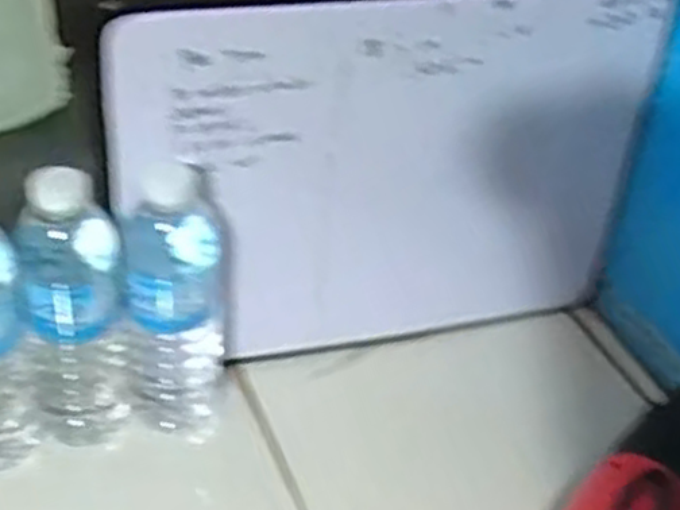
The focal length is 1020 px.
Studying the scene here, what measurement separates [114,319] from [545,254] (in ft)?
1.151

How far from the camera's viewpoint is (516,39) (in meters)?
0.673

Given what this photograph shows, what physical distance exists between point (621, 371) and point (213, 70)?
0.406 metres

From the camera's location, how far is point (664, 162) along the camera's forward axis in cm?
73.6

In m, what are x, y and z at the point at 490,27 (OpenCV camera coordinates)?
(0.099, -0.149, 0.664)

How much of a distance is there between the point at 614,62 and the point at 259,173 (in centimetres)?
26.5

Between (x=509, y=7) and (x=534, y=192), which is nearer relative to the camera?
(x=509, y=7)

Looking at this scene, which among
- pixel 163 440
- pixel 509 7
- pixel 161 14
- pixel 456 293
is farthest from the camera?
pixel 456 293

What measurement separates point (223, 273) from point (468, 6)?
0.801 feet

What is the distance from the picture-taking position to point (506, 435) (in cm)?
74.5

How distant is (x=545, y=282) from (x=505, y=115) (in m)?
0.177

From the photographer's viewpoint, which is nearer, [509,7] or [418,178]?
[509,7]

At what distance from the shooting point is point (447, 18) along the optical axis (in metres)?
0.647

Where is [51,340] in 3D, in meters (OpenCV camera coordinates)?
(-0.184, 0.055, 0.653)

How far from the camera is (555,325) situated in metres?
0.851

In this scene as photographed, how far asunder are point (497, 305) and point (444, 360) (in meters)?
0.067

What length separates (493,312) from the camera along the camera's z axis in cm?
83.4

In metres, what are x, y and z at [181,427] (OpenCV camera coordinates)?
(-0.114, 0.123, 0.731)

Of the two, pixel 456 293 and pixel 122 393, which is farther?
pixel 456 293

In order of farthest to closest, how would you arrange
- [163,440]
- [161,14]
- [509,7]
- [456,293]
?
[456,293] → [163,440] → [509,7] → [161,14]

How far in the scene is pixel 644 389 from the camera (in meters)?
0.781

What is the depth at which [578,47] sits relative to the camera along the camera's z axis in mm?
695

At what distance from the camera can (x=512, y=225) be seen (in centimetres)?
78.7
